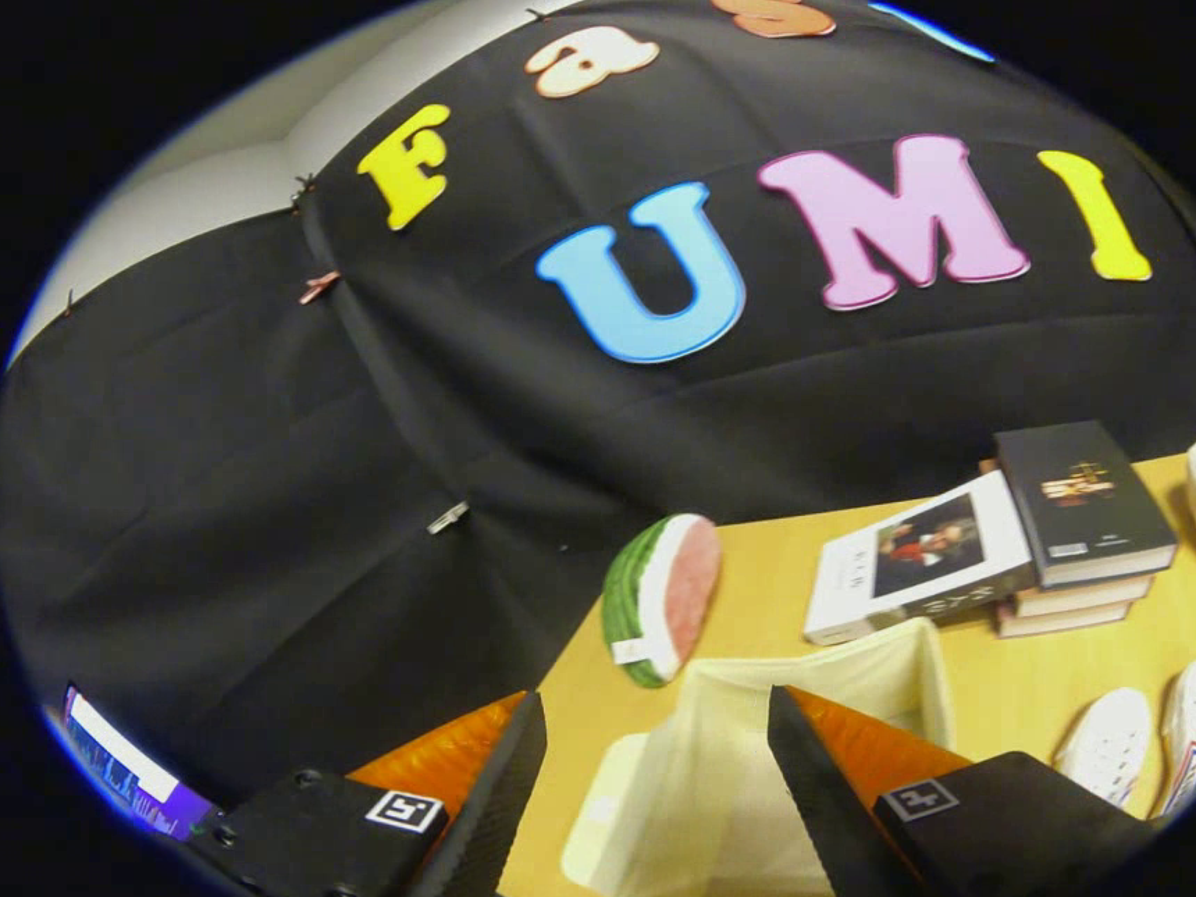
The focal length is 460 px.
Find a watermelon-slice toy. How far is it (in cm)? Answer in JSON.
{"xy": [662, 594], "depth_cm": 58.7}
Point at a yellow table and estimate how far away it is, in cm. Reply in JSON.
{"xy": [1007, 676], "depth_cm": 33.7}
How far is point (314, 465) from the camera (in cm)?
75.8
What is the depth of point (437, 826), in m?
0.062
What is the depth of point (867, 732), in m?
0.105
